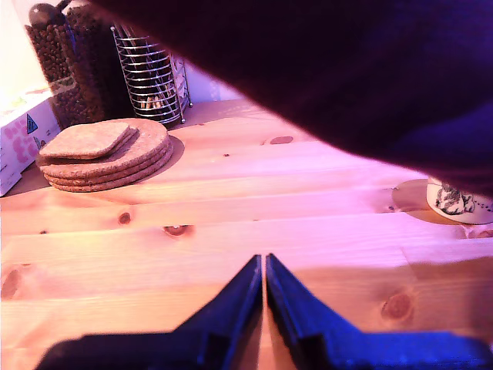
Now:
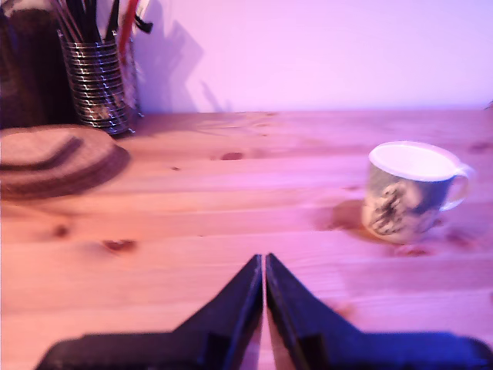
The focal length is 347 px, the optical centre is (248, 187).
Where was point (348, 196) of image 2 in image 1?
[411, 176]
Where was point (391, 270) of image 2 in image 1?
[461, 253]
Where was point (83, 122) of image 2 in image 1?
[137, 112]
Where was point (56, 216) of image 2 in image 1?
[121, 205]
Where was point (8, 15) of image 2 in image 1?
[64, 12]
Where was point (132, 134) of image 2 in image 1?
[183, 122]
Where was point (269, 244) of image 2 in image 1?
[325, 228]
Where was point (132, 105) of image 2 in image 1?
[182, 94]
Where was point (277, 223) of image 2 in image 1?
[333, 206]
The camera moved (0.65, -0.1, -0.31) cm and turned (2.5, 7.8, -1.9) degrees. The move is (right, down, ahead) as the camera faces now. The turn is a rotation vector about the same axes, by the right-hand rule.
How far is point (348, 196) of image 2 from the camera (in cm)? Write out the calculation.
Same point in image 1: (411, 176)
Lens distortion: small
With the camera's turn undone = (411, 176) rotated by (-2.5, -7.8, 1.9) degrees = (356, 196)
Shift in x = 356 − 348 = 8 px, too small to triangulate
Depth ≈ 42.6 cm
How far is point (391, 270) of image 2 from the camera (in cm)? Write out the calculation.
Same point in image 1: (461, 253)
Lens distortion: small
With the camera's turn undone = (461, 253) rotated by (-2.5, -7.8, 1.9) degrees = (400, 270)
Shift in x = 400 − 391 = 9 px, too small to triangulate
Depth ≈ 32.2 cm
